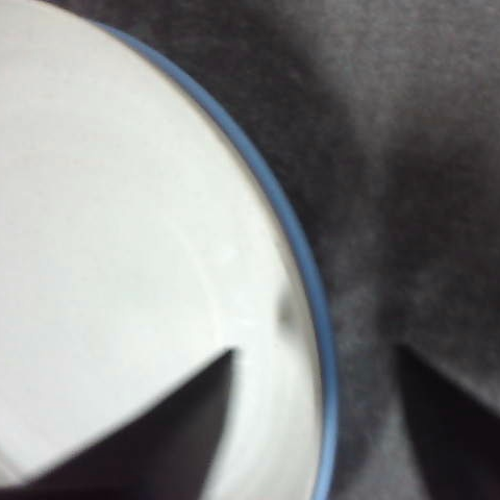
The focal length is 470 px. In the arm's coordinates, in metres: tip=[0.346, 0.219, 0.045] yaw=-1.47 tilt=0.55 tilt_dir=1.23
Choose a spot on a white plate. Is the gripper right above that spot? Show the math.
White plate: pixel (132, 249)
Where the gripper would land: (320, 359)
Error right in the picture ≈ -0.068 m
Error up in the picture ≈ 0.024 m
Picture right, in the arm's axes = (cos(yaw), sin(yaw)) = (cos(-1.47), sin(-1.47)) = (0.101, -0.995)
Picture up, in the arm's axes = (-sin(yaw), cos(yaw)) = (0.995, 0.101)
Move = error right × picture right + error up × picture up = -0.068 × (0.101, -0.995) + 0.024 × (0.995, 0.101) = (0.017, 0.070) m
Target = tip + move = (0.346, 0.219) + (0.017, 0.070) = (0.363, 0.289) m
Distance to move = √(0.017² + 0.070²) = 0.072 m
Lined up (within 0.02 m)? 0.072 ≥ 0.02, so no
